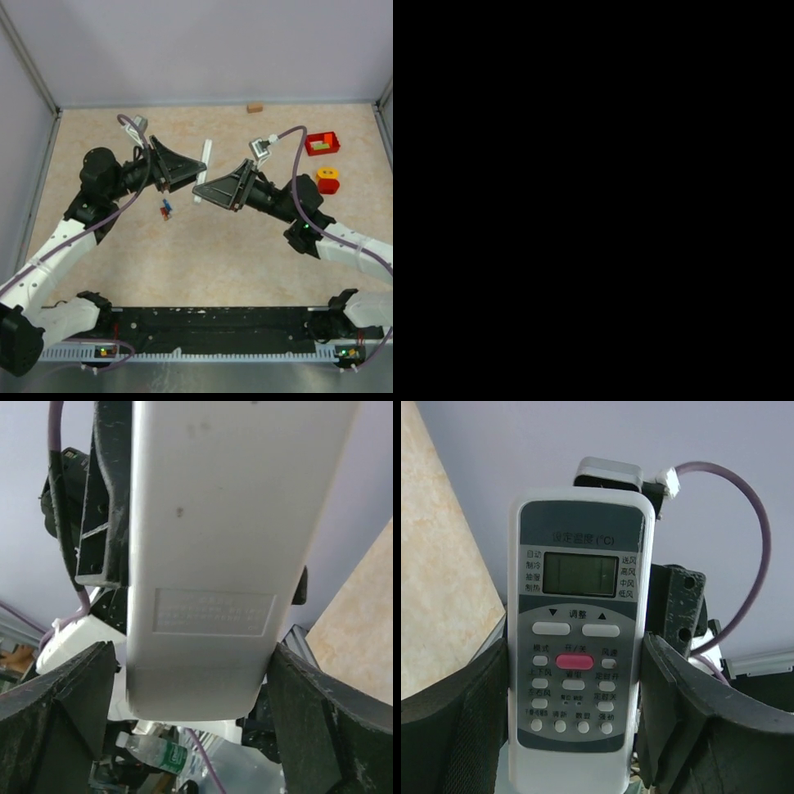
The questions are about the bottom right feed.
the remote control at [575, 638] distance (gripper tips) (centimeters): 1.7
